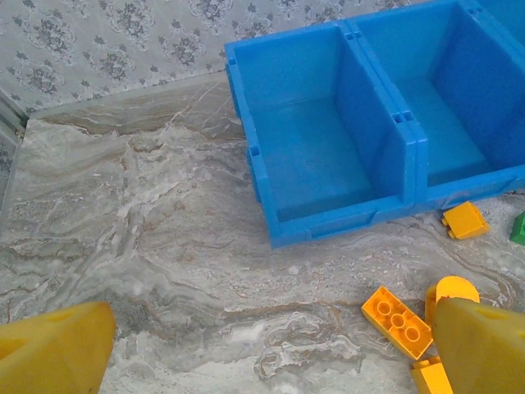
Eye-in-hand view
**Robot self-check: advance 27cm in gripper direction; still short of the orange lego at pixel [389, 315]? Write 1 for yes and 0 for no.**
0

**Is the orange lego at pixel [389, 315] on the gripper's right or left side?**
right

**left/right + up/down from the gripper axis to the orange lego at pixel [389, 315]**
11.6cm to the right; 16.6cm down

